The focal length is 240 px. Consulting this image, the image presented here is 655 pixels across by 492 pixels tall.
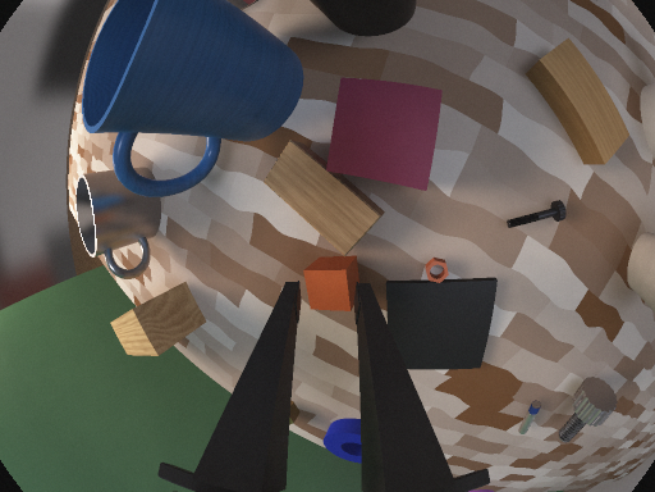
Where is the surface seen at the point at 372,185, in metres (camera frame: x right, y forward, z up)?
(0.027, 0.139, 0.036)

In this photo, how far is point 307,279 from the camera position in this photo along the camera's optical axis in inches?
5.54

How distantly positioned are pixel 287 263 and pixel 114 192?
0.178 meters

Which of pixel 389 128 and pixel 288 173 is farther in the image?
pixel 288 173

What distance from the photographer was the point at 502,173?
11.0 cm

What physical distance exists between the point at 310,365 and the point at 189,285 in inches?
5.78

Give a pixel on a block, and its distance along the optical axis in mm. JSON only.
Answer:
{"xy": [323, 196], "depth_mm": 132}

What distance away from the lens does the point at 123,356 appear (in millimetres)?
398

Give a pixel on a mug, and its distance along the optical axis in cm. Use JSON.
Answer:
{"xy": [186, 81], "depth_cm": 6.7}

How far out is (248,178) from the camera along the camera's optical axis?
0.545ft

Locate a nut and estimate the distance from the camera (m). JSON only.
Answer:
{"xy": [441, 274], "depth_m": 0.134}

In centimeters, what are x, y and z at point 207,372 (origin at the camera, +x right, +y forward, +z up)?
(-16.0, 26.8, -16.8)

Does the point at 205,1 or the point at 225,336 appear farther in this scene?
the point at 225,336

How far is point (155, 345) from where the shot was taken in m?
0.170

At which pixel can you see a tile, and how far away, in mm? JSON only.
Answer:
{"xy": [441, 320], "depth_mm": 140}

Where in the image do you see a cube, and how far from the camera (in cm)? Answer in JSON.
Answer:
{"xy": [331, 282], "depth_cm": 13.6}

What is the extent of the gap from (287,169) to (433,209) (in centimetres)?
8.7

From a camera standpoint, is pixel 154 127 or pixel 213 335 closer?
pixel 154 127

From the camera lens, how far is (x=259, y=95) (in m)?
0.106

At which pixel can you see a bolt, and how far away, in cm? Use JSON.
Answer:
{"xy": [555, 212], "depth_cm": 9.5}

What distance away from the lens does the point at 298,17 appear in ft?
0.390

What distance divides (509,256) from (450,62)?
0.400ft

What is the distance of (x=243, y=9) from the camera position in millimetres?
127
